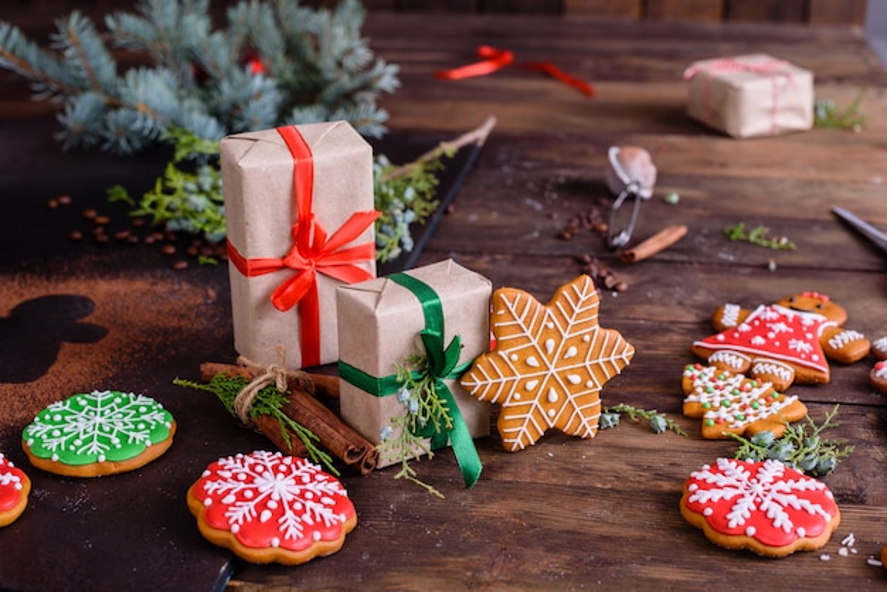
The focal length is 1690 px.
### What distance is pixel [506, 255] from the camera at?
approximately 111.7 cm

### How much distance separates the camera from the gingerbread cookie near [782, 340]?
approximately 96.5 cm

### For the gift box wrapped in kraft paper near [296, 235] and pixel [199, 201], whose distance to the camera is larger?
pixel [199, 201]

### At what distance from the camera does the bundle of cinnamon sticks appear?
approximately 88.9 cm

### Estimate how far from the lens the green ribbon bow near [435, 370] is.
approximately 86.1 cm

### Could you estimate how far pixel [743, 469] is from the camera?
approximately 84.9 cm

